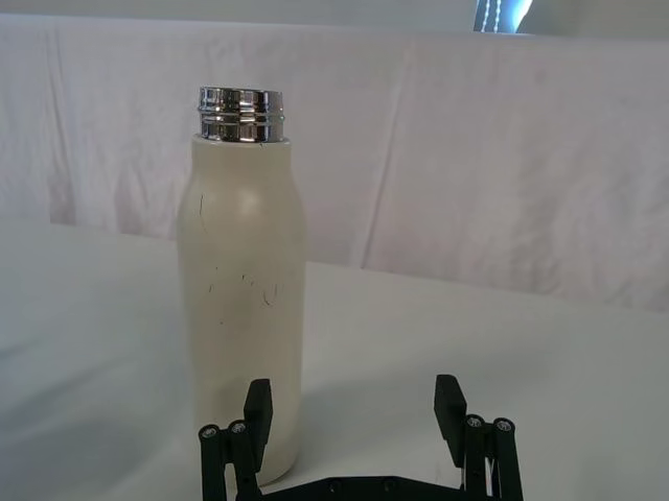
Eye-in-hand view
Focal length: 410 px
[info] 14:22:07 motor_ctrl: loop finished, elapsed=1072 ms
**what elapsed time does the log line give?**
1072 ms

**What's the range from the camera to pixel (x=550, y=292)? Answer in millimetres.**
585mm.

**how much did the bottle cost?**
i can't tell what the bottle cost from a photo.

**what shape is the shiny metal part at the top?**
a short cylinder

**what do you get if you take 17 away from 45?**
45 minus 17 is 28.

**Are the camera and pixel (x=492, y=435) separated by more than 300mm? Answer yes or no.**
No.

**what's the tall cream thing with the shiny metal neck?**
it's a bottle, with no lid on it.

